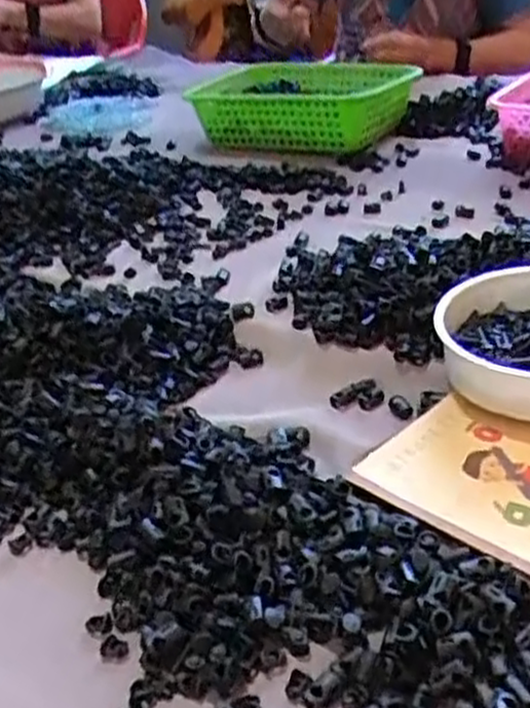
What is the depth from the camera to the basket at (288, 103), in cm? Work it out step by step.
Edge pixels: (184, 97), (409, 103)
Physical span across the line of sight ≈ 31.7 cm
Span in the image = √((409 − 184)² + (103 − 97)²) = 225 px
Focal length ≈ 790 px
Distance from the camera = focal length × physical span ÷ span in the image = 790 × 31.7 ÷ 225 = 111.3 cm
